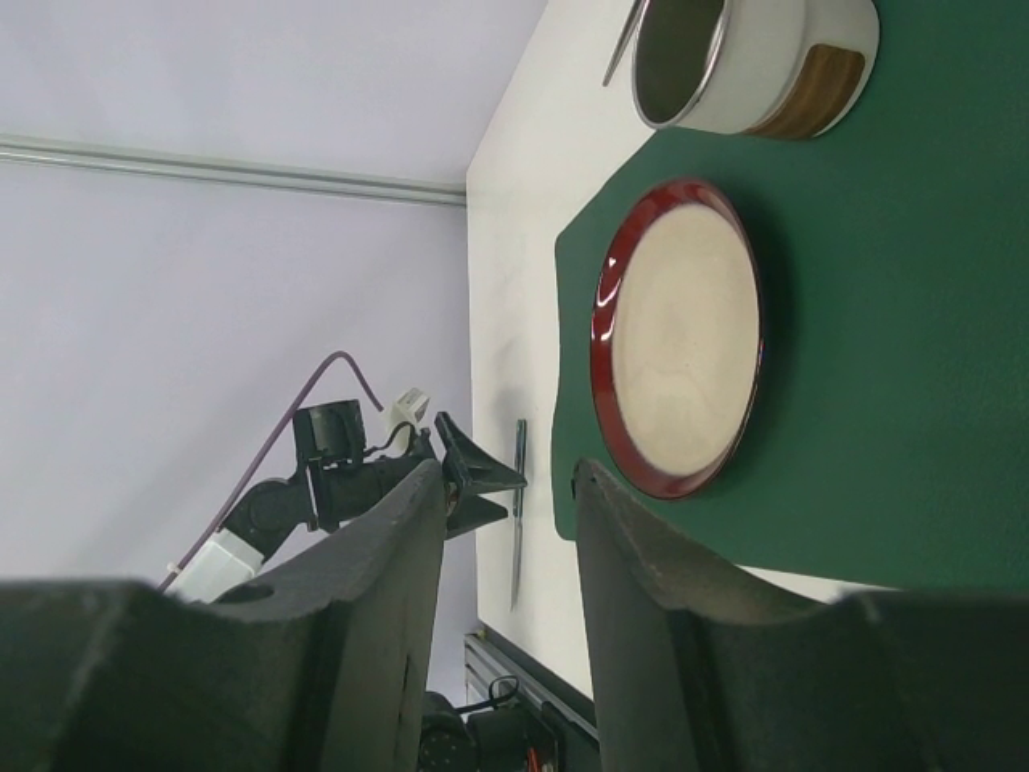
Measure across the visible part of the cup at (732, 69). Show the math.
True size: about 10.3 cm
Edge pixels: (634, 69), (870, 69)
Size in pixels = 870 - 634 = 236 px
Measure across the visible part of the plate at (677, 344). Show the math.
True size: about 19.2 cm
Edge pixels: (676, 180), (676, 497)
Size in pixels = 497 - 180 = 317 px
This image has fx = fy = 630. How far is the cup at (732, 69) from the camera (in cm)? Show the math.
Depth = focal length * true size / size in pixels = 630 * 10.3 / 236 = 27.5 cm
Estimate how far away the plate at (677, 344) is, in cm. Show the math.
Depth = focal length * true size / size in pixels = 630 * 19.2 / 317 = 38.2 cm
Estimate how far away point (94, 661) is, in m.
0.032
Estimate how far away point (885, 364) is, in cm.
26.5
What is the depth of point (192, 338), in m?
0.933
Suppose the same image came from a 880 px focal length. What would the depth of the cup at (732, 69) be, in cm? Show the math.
Depth = focal length * true size / size in pixels = 880 * 10.3 / 236 = 38.4 cm
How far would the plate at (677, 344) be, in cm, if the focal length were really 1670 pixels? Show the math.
Depth = focal length * true size / size in pixels = 1670 * 19.2 / 317 = 101.1 cm
